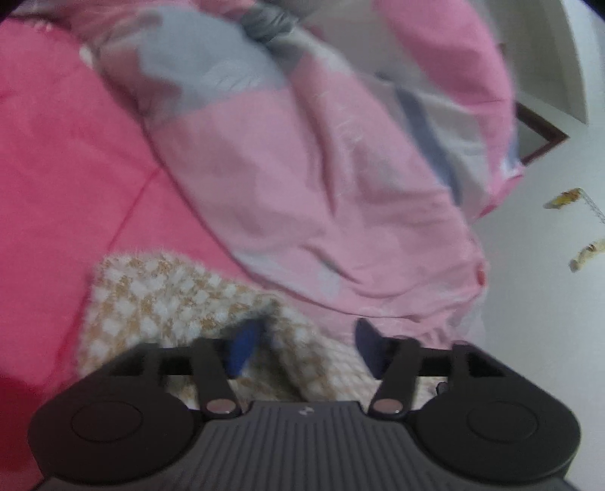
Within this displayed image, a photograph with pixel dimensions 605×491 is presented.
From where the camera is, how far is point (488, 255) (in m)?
1.483

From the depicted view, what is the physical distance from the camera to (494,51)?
29.8 cm

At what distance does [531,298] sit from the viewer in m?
1.174

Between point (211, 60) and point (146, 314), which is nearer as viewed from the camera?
point (146, 314)

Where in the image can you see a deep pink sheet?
(56,170)

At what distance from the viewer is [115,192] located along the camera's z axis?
14.9 centimetres

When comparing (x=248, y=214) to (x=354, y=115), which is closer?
(x=248, y=214)

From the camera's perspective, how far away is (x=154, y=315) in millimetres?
109

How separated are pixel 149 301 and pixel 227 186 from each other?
119 millimetres

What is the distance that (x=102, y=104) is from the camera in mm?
160

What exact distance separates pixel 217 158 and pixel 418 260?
26.8cm

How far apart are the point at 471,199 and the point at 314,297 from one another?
1.209 feet

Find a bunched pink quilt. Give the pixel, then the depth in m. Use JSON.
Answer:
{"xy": [321, 189], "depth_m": 0.284}

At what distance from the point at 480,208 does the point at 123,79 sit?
565 mm

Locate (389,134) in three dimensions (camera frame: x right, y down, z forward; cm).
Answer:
(10.4, -15.2, 31.1)

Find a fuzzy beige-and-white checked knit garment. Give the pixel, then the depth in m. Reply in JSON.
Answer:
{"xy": [159, 302], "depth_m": 0.114}

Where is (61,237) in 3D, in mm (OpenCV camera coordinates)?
(-126, -11, 108)

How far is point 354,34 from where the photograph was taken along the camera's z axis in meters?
0.278

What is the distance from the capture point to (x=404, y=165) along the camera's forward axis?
0.318m

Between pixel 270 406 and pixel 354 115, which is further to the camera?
pixel 354 115
